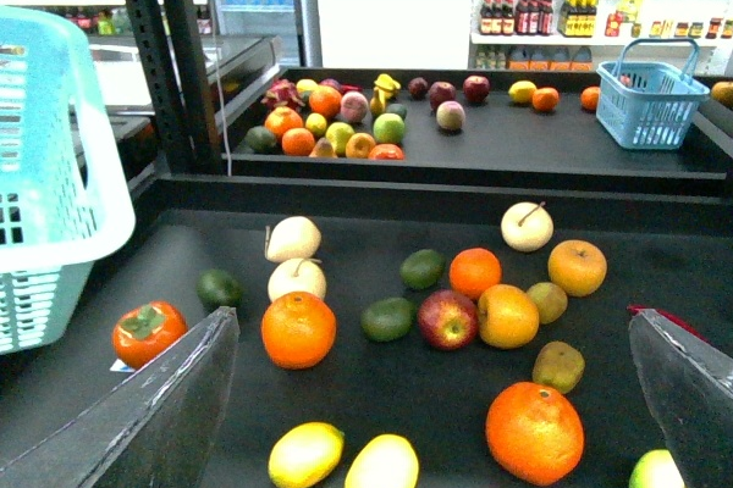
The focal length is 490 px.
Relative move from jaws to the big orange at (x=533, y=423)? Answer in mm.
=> right: 134 millimetres, down: 355 millimetres, forward: 242 millimetres
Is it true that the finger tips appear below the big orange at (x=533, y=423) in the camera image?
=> no
